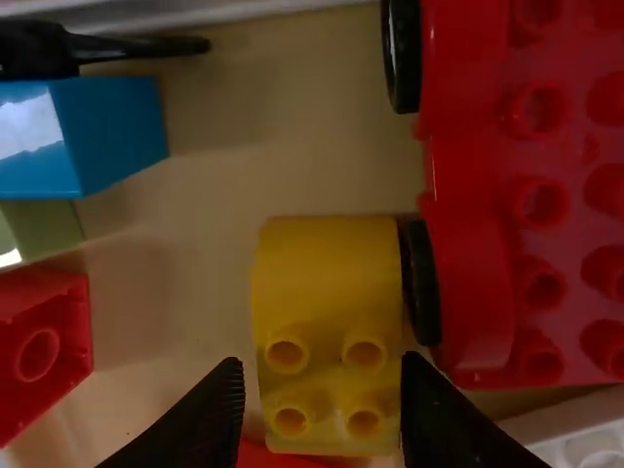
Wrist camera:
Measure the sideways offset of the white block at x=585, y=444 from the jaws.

right 6.3 cm

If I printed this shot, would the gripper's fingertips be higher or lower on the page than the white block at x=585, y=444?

higher

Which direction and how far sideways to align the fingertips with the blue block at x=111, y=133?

left 4.1 cm

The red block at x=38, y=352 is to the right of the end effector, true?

no

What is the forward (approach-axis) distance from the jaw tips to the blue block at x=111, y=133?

0.6 cm

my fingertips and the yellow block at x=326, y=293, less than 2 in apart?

yes

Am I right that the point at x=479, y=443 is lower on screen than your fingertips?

yes

